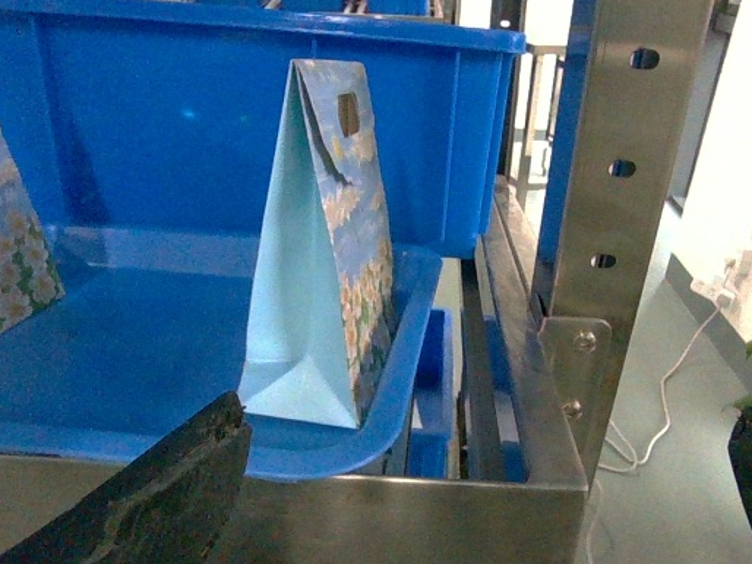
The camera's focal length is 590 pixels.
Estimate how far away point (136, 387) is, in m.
0.296
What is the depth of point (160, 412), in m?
0.276
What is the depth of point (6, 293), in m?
0.335
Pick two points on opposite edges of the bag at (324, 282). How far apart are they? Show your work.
Real size ~ 17.5 cm
Opposite edges: (307, 420), (354, 61)
Size in pixels = sqrt((354 - 307)**2 + (420 - 61)**2) = 362 px
